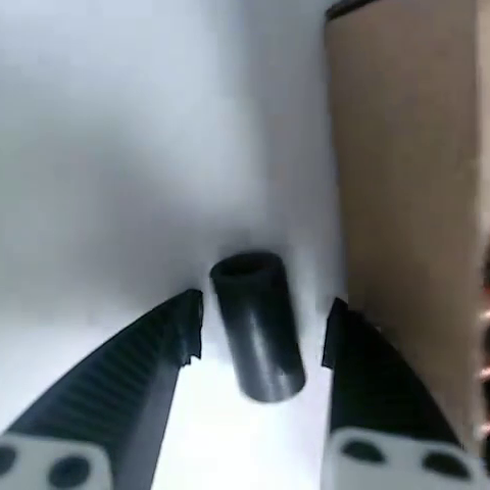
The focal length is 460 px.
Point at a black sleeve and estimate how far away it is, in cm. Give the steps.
Location: (256, 326)
Edge pixels: (242, 253), (281, 401)
Size in the image = sqrt((281 - 242)^2 + (401 - 253)^2) = 153 px
Real size ≈ 4.4 cm
Depth = focal length * real size / size in the image = 460 * 4.4 / 153 = 13.2 cm
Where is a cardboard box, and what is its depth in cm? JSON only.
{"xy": [401, 152], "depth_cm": 9.5}
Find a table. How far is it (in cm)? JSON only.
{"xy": [43, 152], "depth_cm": 11.0}
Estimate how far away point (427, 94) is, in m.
0.084
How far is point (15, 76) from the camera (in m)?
0.104
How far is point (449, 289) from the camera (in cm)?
9.3
